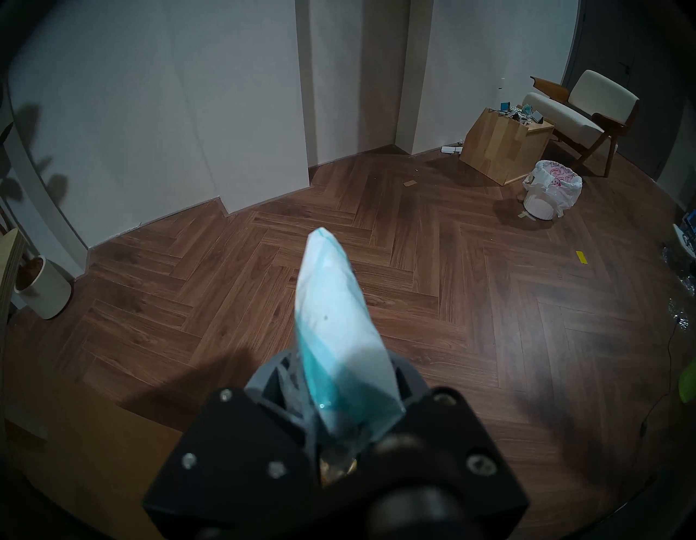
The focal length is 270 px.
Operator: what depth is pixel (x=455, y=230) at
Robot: 1.29 m.
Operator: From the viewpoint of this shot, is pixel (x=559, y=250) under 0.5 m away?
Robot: No.
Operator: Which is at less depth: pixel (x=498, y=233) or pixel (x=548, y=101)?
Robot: Pixel (x=498, y=233).
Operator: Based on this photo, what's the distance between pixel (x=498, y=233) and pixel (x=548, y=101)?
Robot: 1.33 m.
